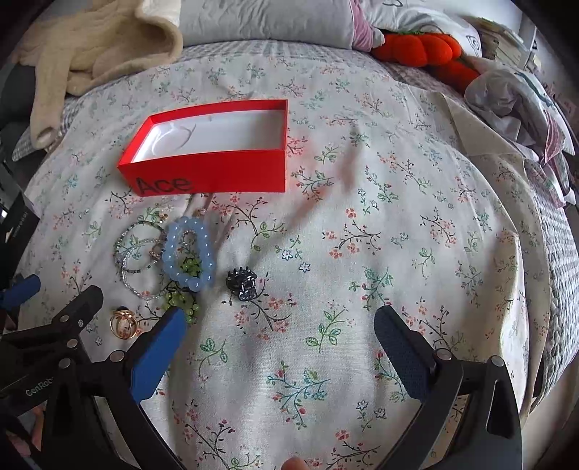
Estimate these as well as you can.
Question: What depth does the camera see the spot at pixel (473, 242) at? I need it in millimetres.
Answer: 199 millimetres

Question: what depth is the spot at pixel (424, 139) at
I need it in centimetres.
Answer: 29.0 centimetres

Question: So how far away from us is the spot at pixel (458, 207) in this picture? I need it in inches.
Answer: 8.8 inches

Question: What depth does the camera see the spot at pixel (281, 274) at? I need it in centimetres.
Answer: 18.4 centimetres

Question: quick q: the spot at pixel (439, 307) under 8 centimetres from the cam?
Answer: No

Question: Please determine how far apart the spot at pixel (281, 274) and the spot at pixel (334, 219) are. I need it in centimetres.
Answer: 7.2 centimetres

